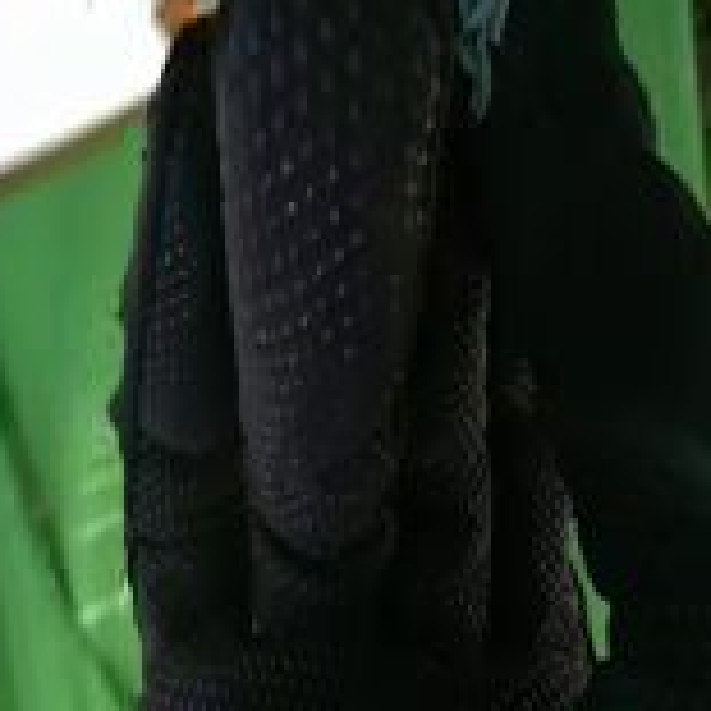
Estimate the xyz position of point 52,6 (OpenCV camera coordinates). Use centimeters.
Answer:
(-10.4, -6.8, 17.5)

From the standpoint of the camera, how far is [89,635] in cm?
118.9

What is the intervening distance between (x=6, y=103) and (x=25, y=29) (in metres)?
0.05

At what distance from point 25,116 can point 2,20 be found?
0.08 m

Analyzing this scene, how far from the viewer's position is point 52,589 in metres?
1.17

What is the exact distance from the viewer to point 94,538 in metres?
1.18

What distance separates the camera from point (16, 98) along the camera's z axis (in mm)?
218

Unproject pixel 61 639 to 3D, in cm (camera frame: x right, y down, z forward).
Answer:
(-67.3, 36.7, 117.6)

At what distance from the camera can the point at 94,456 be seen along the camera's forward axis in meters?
1.17

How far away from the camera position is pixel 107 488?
1.18m

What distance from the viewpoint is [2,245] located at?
3.689 ft

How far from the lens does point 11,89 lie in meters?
0.21

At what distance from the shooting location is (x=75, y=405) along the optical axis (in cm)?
115.7

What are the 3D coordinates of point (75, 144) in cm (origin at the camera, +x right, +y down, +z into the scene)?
(-16.0, -6.8, 29.1)
